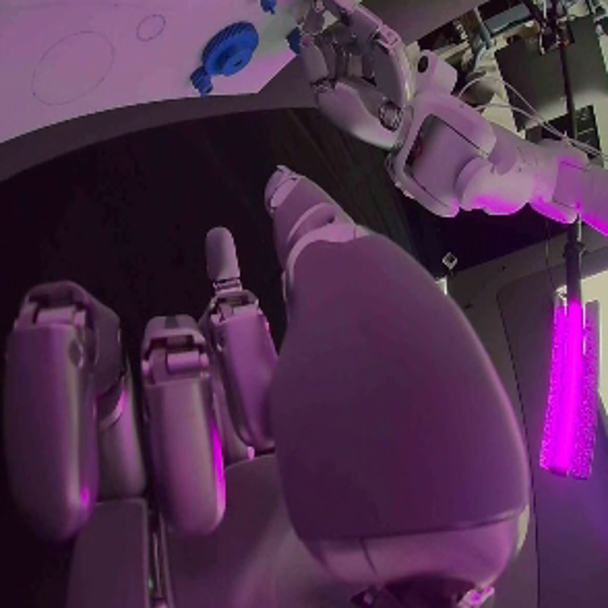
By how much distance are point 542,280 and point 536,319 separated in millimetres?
355

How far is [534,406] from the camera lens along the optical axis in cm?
130.6

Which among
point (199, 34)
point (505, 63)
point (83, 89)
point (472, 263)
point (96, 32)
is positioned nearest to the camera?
point (96, 32)

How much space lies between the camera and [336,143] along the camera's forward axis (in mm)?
1672

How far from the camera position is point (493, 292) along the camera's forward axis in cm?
205.4

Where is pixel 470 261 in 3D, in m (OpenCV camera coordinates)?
(1.652, -0.323, 2.470)

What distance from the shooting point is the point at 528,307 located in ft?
5.639

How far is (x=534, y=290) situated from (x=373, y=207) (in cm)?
143.8

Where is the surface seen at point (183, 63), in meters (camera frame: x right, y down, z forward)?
(-0.118, -0.188, 0.217)

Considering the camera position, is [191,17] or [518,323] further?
[518,323]

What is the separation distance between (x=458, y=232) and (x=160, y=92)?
2.832 meters

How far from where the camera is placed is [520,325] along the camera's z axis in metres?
1.685

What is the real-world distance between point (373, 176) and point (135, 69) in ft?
7.484

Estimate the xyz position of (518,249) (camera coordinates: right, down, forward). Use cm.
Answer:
(201.5, -39.1, 215.4)

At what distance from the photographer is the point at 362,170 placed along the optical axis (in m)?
2.044

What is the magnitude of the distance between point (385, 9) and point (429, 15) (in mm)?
181

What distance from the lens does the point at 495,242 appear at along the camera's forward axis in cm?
228.1

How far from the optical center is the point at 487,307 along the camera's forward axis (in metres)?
2.013

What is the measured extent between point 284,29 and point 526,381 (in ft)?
6.445

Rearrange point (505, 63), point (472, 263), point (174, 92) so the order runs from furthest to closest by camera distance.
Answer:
point (472, 263) > point (505, 63) > point (174, 92)

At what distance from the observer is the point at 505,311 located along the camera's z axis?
6.074ft

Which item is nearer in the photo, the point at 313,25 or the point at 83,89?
the point at 83,89

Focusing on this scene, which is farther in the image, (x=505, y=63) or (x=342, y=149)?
(x=342, y=149)
